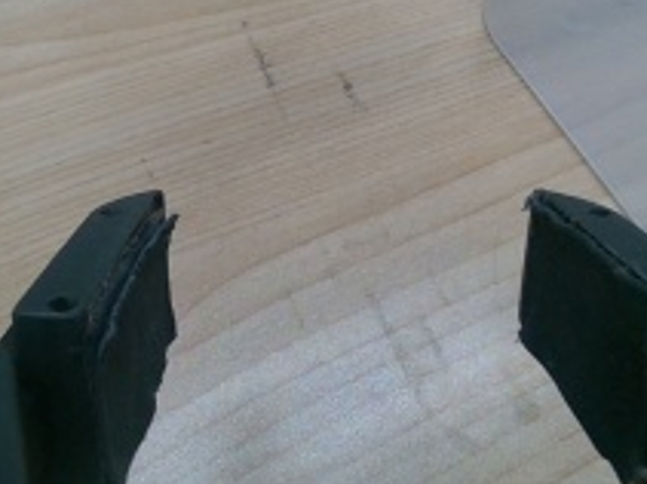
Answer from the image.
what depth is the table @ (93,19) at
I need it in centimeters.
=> ~21.2 cm
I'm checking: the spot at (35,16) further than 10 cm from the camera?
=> yes
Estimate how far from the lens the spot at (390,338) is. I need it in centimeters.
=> ~16.5 cm
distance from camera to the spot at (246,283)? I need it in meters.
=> ~0.172 m
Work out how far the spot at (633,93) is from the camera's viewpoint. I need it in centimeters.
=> ~16.0 cm
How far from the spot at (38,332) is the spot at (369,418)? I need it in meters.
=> ~0.102 m
